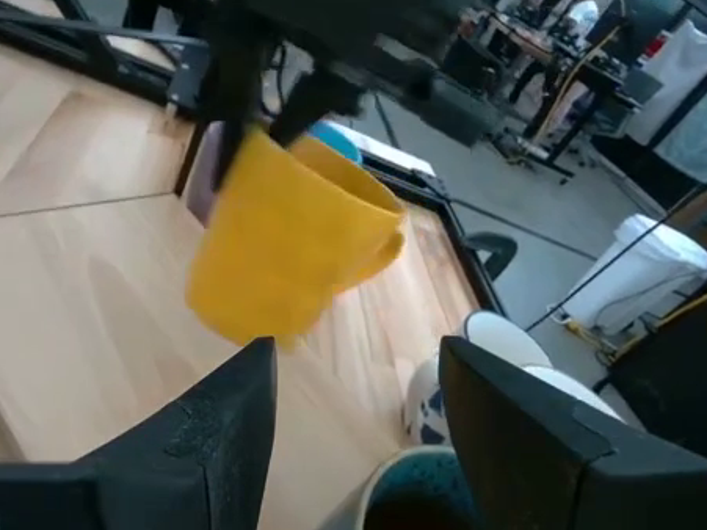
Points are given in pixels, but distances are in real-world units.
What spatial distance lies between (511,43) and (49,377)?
5.113m

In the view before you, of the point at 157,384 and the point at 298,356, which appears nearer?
the point at 157,384

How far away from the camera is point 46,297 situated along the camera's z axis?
299mm

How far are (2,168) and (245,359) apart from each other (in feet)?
1.458

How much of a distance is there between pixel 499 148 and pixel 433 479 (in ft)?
15.983

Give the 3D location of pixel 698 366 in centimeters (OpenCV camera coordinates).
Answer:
(143.3, 42.3, 221.4)

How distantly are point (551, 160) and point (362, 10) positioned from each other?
5255mm

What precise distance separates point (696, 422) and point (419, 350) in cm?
220.5

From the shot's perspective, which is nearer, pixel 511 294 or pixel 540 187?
pixel 511 294

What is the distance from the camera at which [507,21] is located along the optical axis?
4556mm

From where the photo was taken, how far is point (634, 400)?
239.7 centimetres

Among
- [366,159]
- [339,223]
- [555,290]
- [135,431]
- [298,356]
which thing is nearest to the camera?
[135,431]

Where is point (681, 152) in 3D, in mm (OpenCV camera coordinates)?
(3271, -1123, 5327)

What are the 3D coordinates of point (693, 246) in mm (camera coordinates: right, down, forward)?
(1821, -96, 2857)

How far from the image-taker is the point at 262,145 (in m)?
0.222

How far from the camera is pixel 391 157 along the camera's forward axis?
0.854m

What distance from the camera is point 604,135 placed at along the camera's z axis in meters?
5.333

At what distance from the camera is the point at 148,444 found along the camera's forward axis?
0.194 feet

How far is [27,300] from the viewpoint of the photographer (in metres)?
0.291

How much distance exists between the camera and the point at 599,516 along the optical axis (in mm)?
59

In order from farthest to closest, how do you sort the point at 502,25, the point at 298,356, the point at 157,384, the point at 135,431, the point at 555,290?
the point at 502,25 > the point at 555,290 > the point at 298,356 > the point at 157,384 > the point at 135,431

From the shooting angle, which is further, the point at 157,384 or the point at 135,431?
the point at 157,384

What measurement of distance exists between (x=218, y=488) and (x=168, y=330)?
290mm
